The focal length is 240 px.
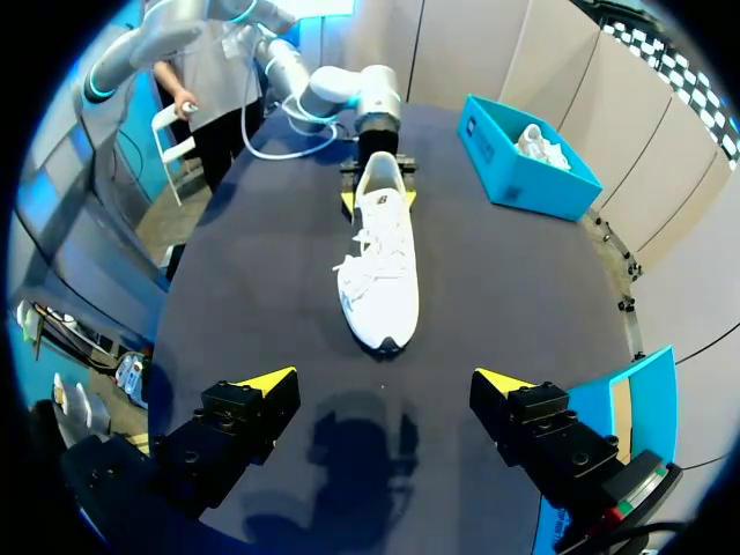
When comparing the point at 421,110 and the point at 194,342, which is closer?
the point at 194,342

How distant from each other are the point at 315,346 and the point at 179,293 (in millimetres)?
283

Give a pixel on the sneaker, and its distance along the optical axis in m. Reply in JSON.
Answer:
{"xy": [384, 261], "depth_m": 0.286}

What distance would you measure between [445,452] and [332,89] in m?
0.624

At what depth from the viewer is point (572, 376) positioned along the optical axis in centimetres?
31.4

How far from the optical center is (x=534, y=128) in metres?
0.533

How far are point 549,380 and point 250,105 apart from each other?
1263 millimetres

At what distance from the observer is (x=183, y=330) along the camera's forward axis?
292 mm

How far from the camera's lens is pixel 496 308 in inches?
14.40

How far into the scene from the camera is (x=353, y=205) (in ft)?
1.291

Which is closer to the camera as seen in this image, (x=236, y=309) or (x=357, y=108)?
(x=236, y=309)

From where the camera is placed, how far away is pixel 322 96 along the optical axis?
14.04 inches

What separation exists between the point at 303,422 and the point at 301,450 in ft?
0.130

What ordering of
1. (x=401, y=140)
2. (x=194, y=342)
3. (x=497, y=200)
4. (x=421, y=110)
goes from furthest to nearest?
(x=421, y=110)
(x=401, y=140)
(x=497, y=200)
(x=194, y=342)

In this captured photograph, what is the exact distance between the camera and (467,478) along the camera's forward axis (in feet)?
0.782

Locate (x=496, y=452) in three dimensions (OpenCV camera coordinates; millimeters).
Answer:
(154, 237, 257)

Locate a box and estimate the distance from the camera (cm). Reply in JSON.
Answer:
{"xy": [525, 175], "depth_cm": 40.7}

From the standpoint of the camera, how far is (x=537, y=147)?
0.512 metres

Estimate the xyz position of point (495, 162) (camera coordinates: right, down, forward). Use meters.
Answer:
(0.240, -0.269, 0.451)
